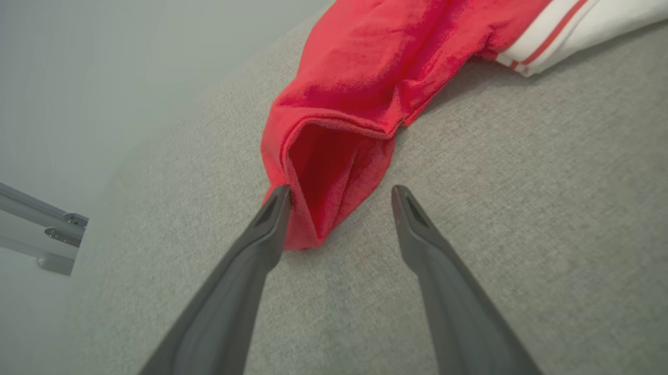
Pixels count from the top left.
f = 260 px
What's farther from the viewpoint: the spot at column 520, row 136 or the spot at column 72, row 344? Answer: the spot at column 72, row 344
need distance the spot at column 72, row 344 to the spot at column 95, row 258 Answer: about 8.1 cm
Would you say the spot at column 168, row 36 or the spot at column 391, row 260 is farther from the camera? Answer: the spot at column 168, row 36
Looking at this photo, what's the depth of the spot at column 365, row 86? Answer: about 14.6 cm
